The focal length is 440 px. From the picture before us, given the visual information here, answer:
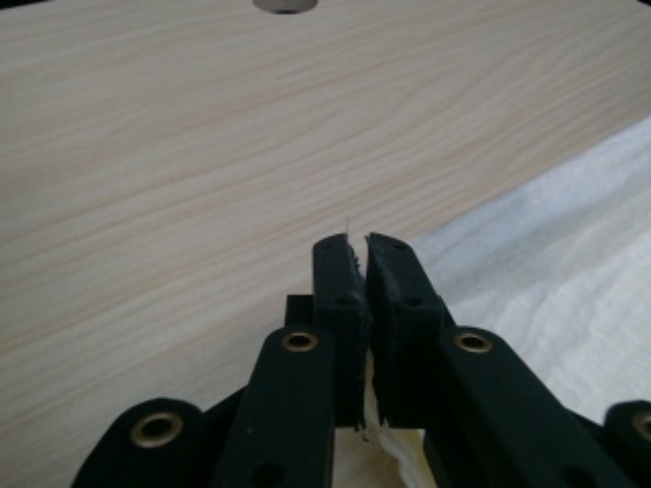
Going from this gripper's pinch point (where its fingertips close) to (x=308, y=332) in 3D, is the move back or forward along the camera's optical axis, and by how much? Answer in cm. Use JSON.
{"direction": "back", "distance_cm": 3.7}

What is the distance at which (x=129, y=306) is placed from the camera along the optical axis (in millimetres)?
163

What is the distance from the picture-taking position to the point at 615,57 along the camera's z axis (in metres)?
0.30

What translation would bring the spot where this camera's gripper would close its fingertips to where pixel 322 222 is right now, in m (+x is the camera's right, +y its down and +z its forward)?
(-0.009, -0.017, 0.079)

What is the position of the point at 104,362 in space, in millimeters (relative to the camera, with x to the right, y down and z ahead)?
(-75, 40, 148)

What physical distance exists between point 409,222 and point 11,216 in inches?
6.82

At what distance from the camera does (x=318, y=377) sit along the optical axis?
6.5cm

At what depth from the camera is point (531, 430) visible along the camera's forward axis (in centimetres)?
5.4

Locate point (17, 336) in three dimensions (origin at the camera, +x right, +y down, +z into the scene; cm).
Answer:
(-10.9, 3.3, 15.3)

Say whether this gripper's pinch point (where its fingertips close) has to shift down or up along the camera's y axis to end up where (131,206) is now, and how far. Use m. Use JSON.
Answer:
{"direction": "up", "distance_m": 0.024}

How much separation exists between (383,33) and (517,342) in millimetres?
238

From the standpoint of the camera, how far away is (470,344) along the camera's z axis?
7.5 centimetres

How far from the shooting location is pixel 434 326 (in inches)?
3.06

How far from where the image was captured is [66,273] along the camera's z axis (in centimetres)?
17.0

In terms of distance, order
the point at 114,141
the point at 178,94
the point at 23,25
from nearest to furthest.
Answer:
the point at 114,141
the point at 178,94
the point at 23,25

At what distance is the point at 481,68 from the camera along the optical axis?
283 mm

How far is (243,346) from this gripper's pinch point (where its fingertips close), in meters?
0.06

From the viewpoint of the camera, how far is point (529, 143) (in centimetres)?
23.5

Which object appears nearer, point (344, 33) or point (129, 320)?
point (129, 320)

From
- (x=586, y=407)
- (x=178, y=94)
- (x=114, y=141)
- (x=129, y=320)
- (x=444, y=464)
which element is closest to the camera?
(x=444, y=464)

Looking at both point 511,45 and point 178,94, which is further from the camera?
point 511,45

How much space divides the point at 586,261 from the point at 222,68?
22.4 centimetres

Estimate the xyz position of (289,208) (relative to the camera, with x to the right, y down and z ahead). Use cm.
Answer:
(-1.6, -1.6, 19.7)

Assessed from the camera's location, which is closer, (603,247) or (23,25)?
(603,247)

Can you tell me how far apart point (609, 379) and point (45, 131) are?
0.890 ft

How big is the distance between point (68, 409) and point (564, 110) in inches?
11.07

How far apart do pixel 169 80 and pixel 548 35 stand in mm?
264
